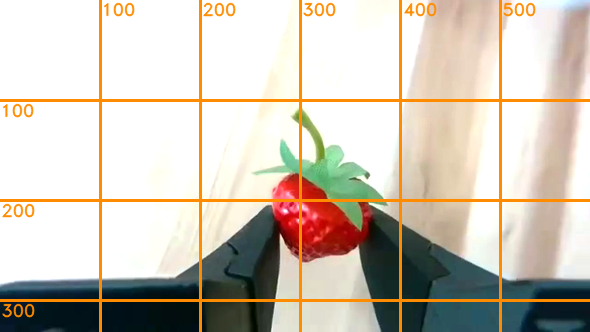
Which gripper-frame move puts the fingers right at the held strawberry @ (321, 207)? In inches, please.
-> left 0.1in, then up 0.6in, then back 0.8in
